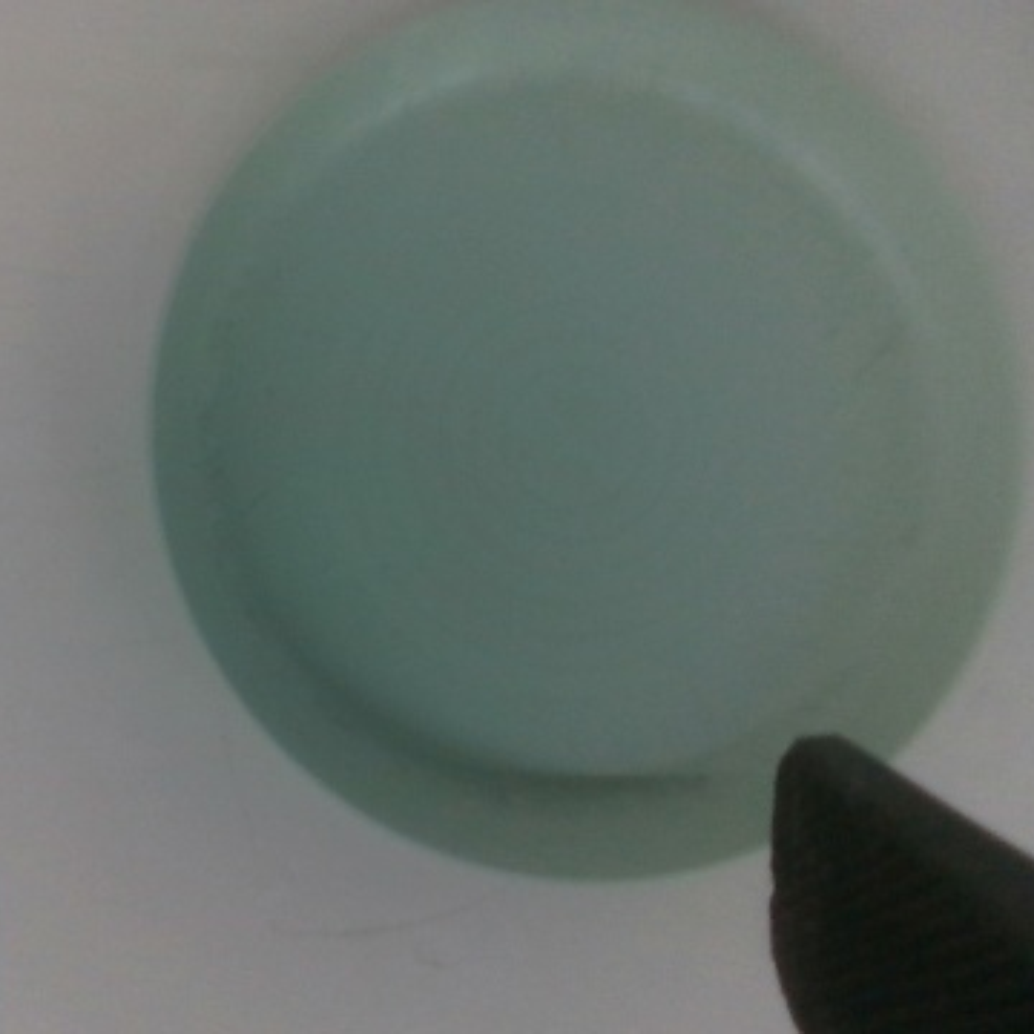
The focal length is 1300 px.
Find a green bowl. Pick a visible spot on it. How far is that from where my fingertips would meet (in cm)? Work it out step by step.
Where the fingertips would meet: pixel (387, 856), depth ≈ 11.9 cm
Green bowl: pixel (581, 432), depth ≈ 27.8 cm
Forward = object depth - fingertip depth = 27.8 - 11.9 = 15.9 cm
Right of the fingertips ≈ 4.7 cm
Down from the fingertips ≈ -4.9 cm
Straight-line distance = √(forward² + right² + down²) = √(15.9² + 4.7² + (-4.9)²) = 17.3 cm
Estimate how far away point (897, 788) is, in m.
0.105
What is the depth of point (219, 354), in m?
0.266
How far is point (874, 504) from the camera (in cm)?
28.9
